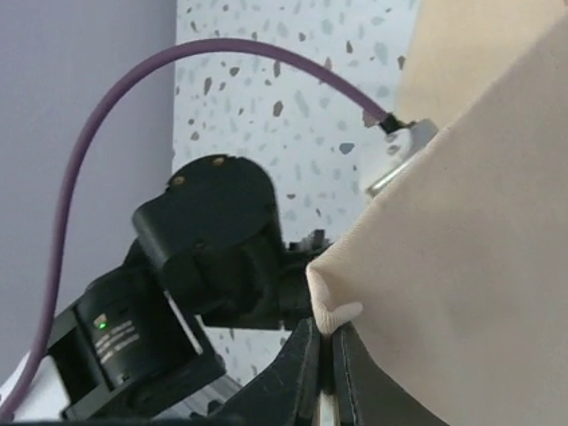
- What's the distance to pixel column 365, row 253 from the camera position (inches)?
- It's 6 in away.
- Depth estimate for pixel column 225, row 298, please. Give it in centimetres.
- Close to 28 cm.
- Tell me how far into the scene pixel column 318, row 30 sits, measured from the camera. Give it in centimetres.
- It's about 53 cm away.
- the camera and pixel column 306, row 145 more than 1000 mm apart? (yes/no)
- no
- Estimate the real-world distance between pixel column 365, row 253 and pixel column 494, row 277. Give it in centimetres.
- Roughly 5 cm.
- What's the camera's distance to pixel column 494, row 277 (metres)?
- 0.17 m from the camera.
